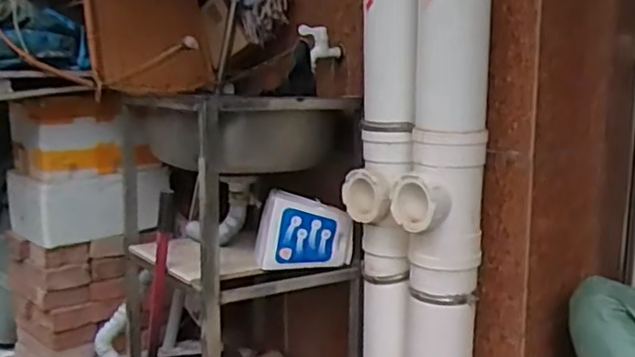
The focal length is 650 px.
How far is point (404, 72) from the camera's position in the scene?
1.072 metres

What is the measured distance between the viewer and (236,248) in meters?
1.343

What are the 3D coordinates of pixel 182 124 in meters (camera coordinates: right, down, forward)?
(-0.265, -0.106, 1.277)

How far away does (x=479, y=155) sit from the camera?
3.408ft

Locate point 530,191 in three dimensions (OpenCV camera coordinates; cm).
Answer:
(33.6, 2.0, 104.0)

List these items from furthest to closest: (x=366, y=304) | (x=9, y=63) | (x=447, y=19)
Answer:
(x=9, y=63) > (x=366, y=304) > (x=447, y=19)

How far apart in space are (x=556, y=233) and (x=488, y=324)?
0.634 ft

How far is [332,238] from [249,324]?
0.490 metres

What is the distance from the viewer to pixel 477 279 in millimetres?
1076

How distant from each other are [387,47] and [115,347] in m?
0.901

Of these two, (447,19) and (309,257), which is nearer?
(447,19)

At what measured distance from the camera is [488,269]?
3.619ft

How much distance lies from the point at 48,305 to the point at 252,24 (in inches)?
30.53

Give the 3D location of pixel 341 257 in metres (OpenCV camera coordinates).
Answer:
(0.045, 0.148, 1.233)

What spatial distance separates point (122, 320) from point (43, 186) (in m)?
0.345

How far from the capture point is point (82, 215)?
1.475 m

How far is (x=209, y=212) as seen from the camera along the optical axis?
109.5 cm

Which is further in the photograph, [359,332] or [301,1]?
[301,1]

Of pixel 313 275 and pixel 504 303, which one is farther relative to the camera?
pixel 313 275

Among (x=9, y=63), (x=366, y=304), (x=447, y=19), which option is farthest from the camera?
(x=9, y=63)

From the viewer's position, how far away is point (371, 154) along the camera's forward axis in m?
1.146

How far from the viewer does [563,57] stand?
102.9cm

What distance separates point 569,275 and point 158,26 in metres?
0.968
